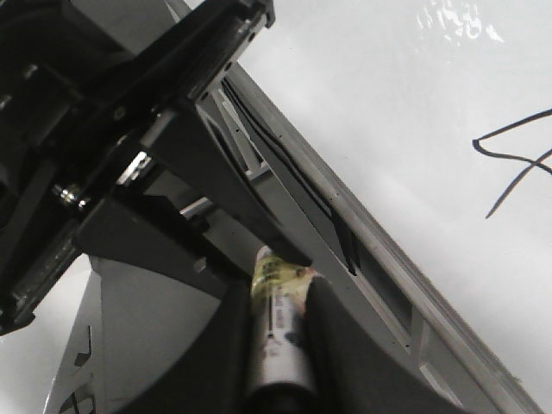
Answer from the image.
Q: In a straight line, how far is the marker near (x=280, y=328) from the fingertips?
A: Approx. 0.024 metres
